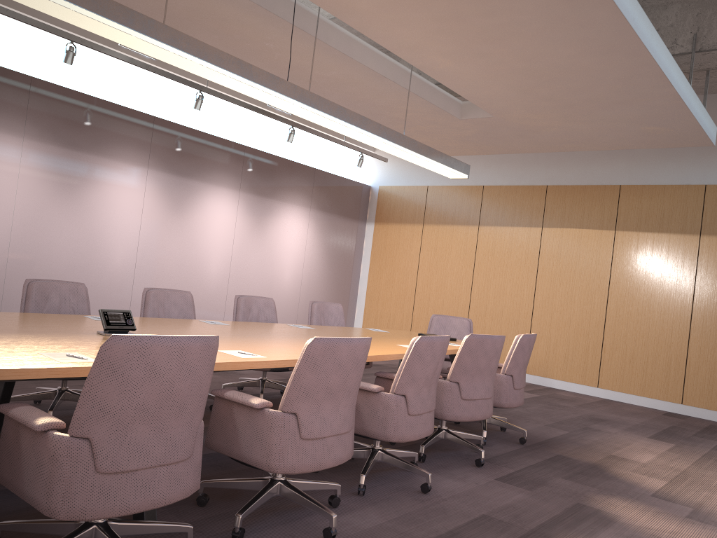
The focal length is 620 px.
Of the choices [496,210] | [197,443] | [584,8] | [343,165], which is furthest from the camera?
[343,165]

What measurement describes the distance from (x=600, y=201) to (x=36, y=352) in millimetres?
8160

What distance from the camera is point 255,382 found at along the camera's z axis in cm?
586

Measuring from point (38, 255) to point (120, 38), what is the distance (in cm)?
447

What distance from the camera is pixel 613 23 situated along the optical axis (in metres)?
4.07

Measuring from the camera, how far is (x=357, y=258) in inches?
456

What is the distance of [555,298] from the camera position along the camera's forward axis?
9.32 meters

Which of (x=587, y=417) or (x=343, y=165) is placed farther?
(x=343, y=165)

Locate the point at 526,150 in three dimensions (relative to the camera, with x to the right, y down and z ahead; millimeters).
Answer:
(2102, -1479, 7782)

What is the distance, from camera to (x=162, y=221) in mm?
8308

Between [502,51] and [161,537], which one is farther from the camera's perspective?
[502,51]

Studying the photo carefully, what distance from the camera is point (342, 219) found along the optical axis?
11156mm

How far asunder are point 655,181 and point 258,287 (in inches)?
236

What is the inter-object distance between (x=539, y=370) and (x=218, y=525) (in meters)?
7.29

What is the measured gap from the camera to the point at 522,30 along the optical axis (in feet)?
14.2

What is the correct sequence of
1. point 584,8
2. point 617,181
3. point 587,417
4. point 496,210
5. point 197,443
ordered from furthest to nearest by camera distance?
point 496,210, point 617,181, point 587,417, point 584,8, point 197,443

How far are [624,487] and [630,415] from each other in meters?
3.51

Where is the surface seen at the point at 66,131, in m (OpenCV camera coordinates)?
(-3.40, -1.60, 7.21)

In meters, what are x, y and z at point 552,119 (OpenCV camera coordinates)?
(1.97, -1.52, 6.33)

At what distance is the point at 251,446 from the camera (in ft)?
9.28

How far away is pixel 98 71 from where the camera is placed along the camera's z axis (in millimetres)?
7794

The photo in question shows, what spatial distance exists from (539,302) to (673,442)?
3495 mm

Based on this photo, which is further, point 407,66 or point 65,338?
point 407,66
